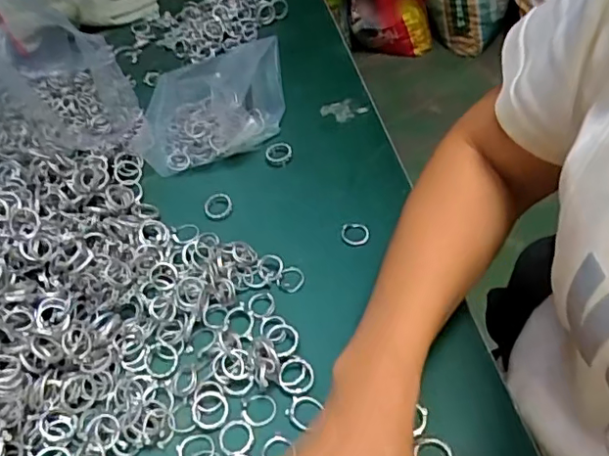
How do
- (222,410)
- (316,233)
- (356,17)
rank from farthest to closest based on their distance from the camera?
(356,17), (316,233), (222,410)

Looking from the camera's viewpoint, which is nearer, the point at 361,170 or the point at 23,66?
the point at 361,170

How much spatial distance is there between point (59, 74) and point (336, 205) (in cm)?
35.5

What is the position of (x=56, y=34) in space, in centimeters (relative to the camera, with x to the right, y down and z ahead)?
(-27.8, -21.7, 63.7)

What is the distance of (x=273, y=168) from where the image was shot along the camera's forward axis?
51.6 cm

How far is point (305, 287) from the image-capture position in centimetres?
42.7

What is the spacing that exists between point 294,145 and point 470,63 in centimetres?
153.5

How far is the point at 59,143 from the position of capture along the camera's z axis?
0.54m

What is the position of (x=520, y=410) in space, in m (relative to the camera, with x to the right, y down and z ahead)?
(0.133, 0.113, 0.351)

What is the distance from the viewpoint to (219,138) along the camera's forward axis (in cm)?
53.0

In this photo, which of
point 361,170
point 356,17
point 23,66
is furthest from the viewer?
point 356,17

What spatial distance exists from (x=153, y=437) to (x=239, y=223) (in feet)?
0.60

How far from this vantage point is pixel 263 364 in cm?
36.6

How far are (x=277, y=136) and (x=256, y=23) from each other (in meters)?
0.20

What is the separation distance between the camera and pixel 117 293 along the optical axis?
41.2cm

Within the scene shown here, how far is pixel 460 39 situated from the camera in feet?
6.31

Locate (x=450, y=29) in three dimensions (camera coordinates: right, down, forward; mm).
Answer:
(493, -667, 1915)

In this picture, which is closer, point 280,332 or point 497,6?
point 280,332

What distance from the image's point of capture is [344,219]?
1.515ft

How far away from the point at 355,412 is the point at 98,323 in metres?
0.21

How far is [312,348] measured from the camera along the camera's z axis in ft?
1.27

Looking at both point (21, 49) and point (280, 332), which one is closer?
point (280, 332)

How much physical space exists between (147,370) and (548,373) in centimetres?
26.5
